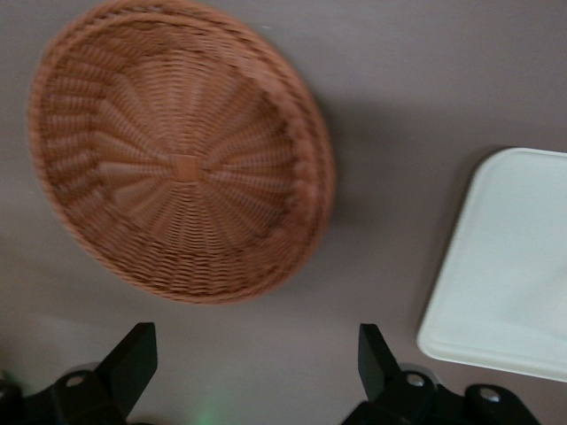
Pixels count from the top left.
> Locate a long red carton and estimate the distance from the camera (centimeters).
I can't find the long red carton in this picture.
> Can the camera see the tray right now? Answer yes or no.
Yes.
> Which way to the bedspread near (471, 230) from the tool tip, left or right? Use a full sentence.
No bedspread in view, so I can't say.
